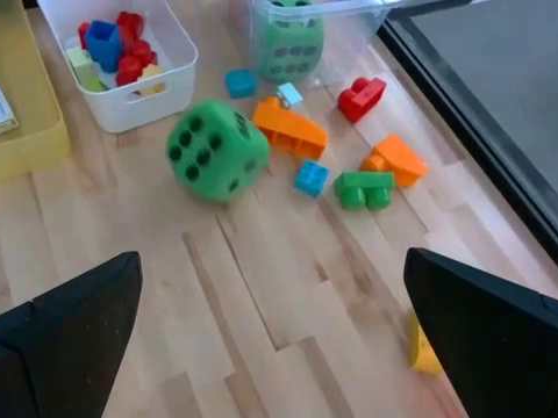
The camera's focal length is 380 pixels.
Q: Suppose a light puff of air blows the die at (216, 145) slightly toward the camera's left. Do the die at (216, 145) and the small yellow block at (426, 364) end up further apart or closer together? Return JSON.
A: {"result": "further apart"}
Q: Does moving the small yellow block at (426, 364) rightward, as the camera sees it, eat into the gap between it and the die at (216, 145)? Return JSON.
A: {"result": "no"}
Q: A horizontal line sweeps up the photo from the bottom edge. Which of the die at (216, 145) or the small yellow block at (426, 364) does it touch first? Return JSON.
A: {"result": "the small yellow block"}
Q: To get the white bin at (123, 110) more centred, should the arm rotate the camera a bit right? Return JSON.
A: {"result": "no"}
